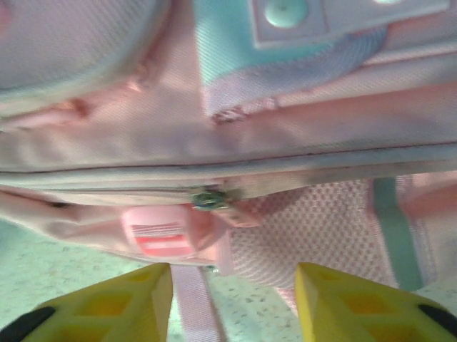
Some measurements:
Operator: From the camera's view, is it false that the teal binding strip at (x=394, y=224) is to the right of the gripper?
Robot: No
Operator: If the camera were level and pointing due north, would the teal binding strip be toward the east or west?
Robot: East
